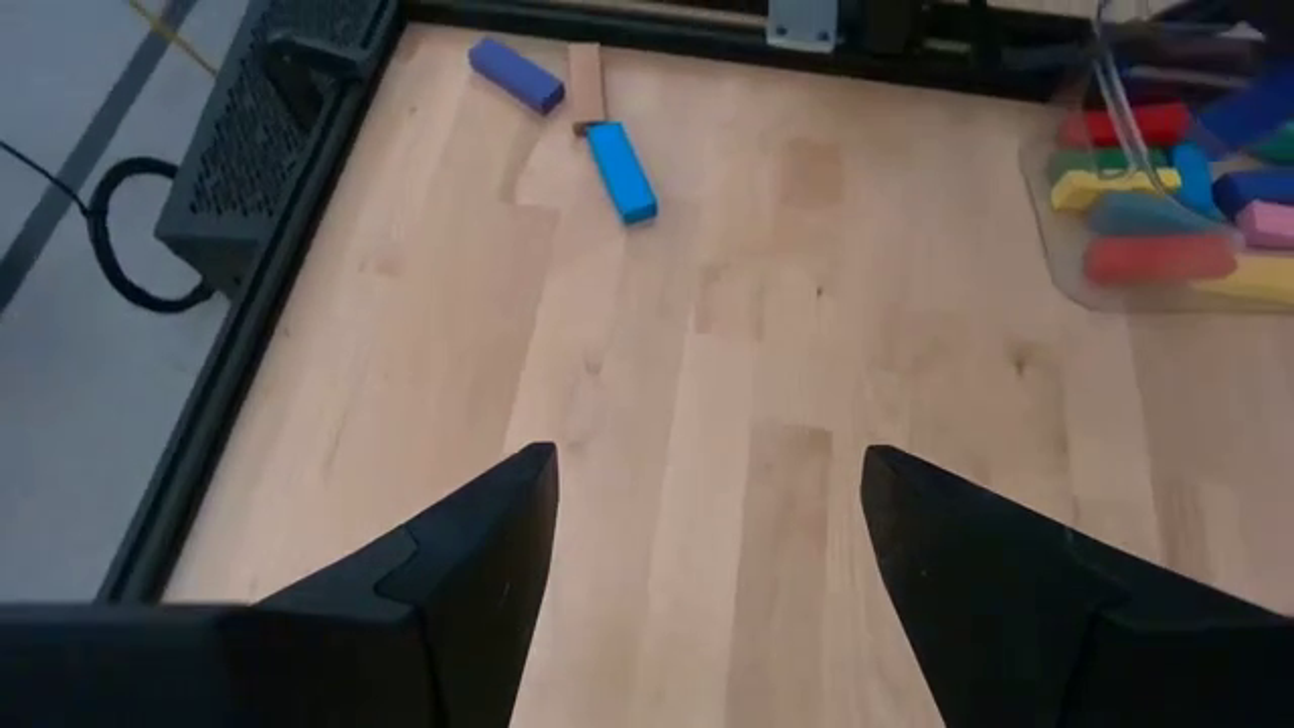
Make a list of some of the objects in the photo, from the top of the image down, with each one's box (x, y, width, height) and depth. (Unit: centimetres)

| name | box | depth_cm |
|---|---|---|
| black perforated metal box | [156, 0, 234, 295] | 80.5 |
| clear plastic container | [1021, 2, 273, 311] | 43.4 |
| bright blue block | [469, 38, 95, 77] | 47.1 |
| wooden block | [568, 42, 39, 93] | 47.5 |
| dark blue block | [1189, 63, 105, 95] | 47.2 |
| red block | [1057, 101, 134, 47] | 46.7 |
| bright blue block | [586, 123, 71, 101] | 43.3 |
| bright blue block | [1171, 144, 52, 76] | 44.0 |
| green block | [1047, 148, 122, 36] | 45.1 |
| yellow block | [1051, 168, 130, 44] | 44.3 |
| dark blue block | [1213, 170, 81, 50] | 44.4 |
| bright blue block | [1086, 192, 131, 45] | 43.4 |
| red block | [1084, 235, 153, 50] | 41.5 |

